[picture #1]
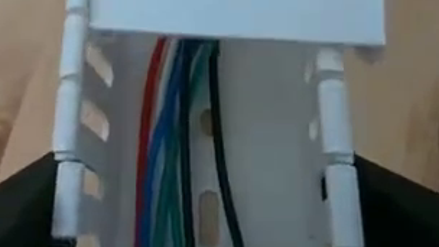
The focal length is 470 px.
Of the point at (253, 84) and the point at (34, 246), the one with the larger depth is the point at (253, 84).
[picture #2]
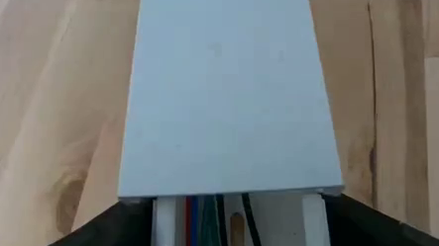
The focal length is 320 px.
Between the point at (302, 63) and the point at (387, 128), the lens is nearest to the point at (302, 63).
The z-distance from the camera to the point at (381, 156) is 12 cm.
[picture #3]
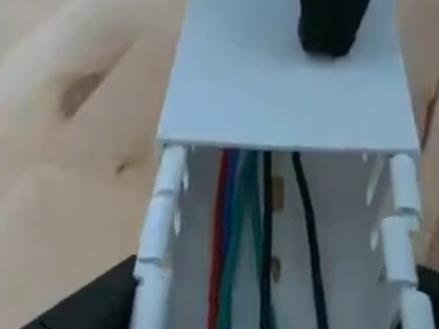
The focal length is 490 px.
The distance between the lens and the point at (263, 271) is 12 cm.
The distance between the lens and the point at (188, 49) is 11 cm.
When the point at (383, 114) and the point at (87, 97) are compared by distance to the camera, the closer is the point at (383, 114).
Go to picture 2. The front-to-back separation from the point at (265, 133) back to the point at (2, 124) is 7 cm.
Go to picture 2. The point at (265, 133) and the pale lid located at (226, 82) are 2 cm apart.
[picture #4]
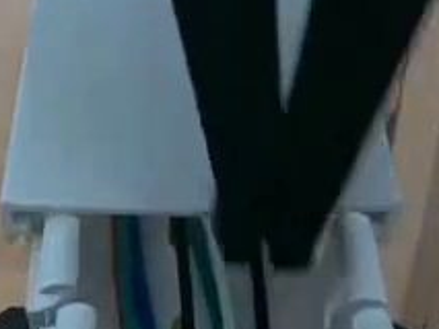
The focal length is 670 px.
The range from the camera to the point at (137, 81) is 10 cm.
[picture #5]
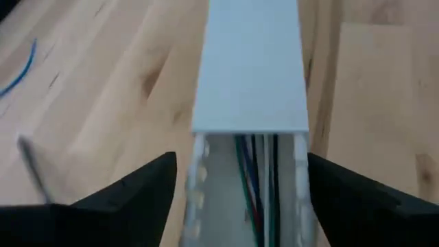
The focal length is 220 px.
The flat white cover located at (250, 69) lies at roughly 11 cm from the camera.
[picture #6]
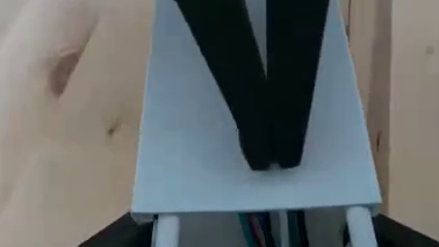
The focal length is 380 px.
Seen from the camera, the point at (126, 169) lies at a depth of 14 cm.
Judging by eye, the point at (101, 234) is 8 cm from the camera.
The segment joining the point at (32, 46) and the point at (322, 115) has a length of 14 cm.
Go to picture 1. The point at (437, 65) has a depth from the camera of 13 cm.
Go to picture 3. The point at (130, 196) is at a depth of 15 cm.
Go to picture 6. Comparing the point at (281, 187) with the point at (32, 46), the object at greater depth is the point at (32, 46).
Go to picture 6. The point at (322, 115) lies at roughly 9 cm from the camera.
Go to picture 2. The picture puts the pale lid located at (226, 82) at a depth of 9 cm.
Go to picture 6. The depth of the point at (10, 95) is 16 cm.
